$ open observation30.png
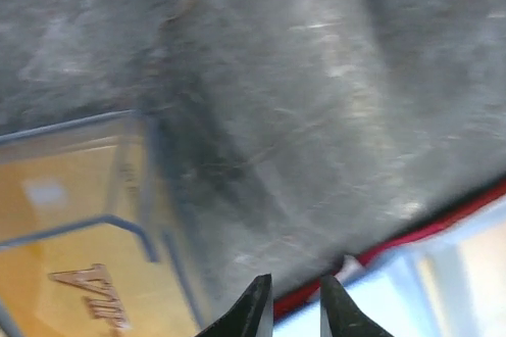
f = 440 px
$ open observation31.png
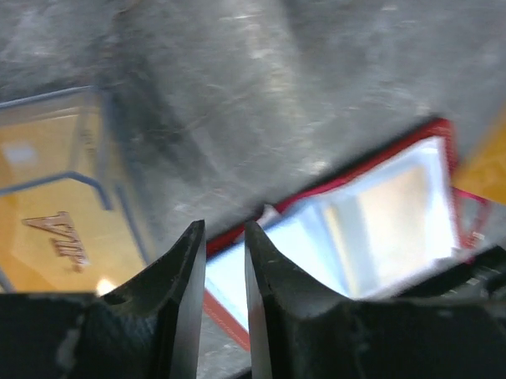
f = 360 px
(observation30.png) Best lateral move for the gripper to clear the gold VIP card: right.
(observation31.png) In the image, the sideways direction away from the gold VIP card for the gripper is right.
